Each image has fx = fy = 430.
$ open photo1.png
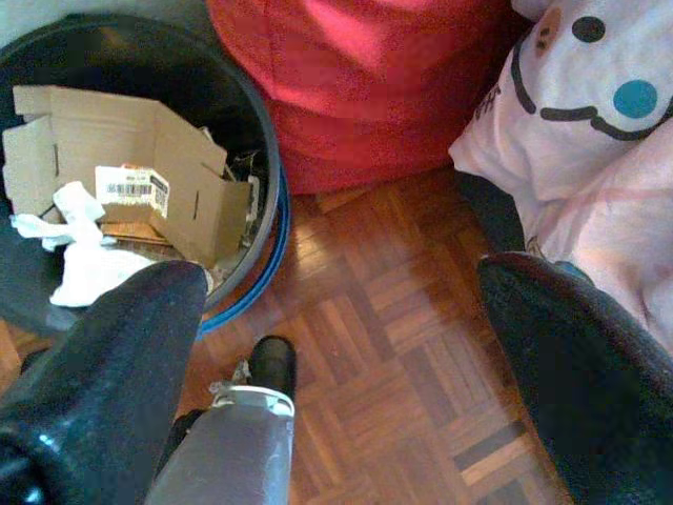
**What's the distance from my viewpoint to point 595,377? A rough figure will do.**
66mm

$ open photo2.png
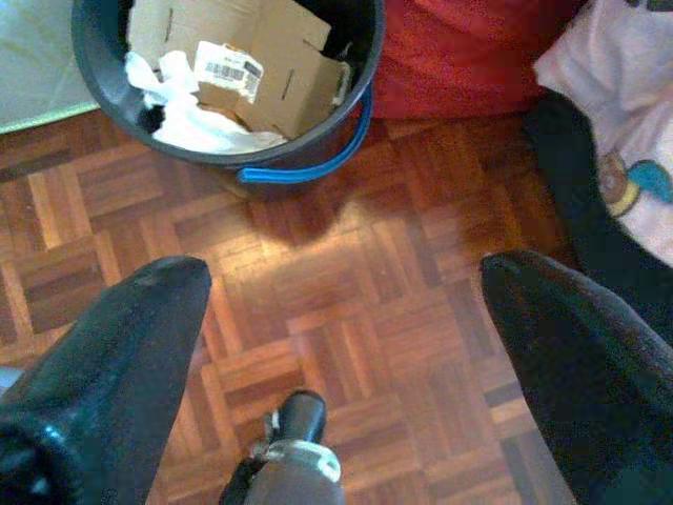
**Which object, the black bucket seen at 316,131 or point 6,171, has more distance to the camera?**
point 6,171

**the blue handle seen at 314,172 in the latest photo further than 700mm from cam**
no

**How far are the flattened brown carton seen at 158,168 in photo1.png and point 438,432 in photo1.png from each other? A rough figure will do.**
540mm

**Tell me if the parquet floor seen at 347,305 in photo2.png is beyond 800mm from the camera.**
no

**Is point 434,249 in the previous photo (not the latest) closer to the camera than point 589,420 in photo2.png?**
no

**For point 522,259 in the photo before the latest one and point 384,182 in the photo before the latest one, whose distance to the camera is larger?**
point 384,182 in the photo before the latest one

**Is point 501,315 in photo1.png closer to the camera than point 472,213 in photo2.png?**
yes

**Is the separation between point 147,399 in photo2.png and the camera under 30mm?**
no

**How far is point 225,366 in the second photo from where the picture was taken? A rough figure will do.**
638mm

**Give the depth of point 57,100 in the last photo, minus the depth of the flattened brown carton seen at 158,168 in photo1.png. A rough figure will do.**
210mm

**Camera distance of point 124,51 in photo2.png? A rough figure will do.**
451mm

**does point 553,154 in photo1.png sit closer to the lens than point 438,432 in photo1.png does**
yes

